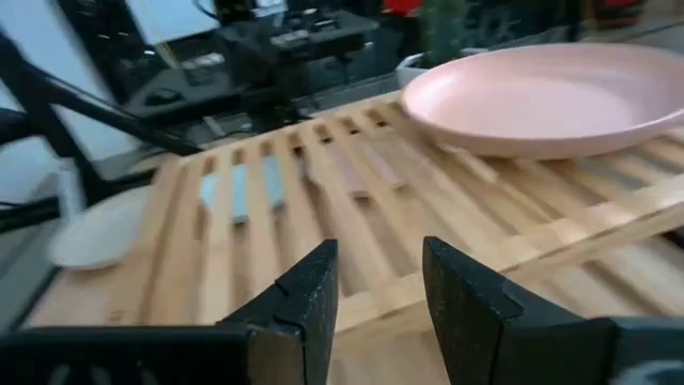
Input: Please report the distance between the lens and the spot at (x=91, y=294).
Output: 46.3 centimeters
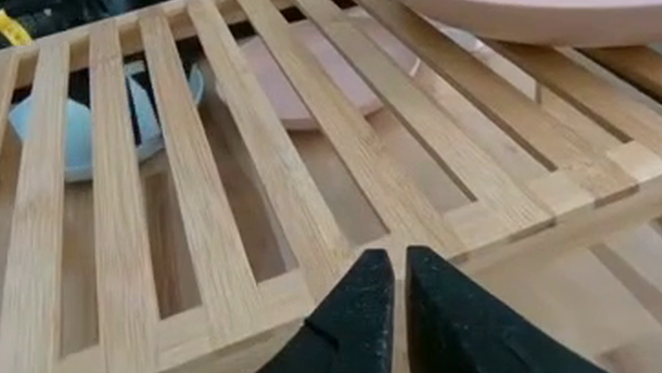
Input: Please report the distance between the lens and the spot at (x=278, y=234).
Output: 24.5 centimeters
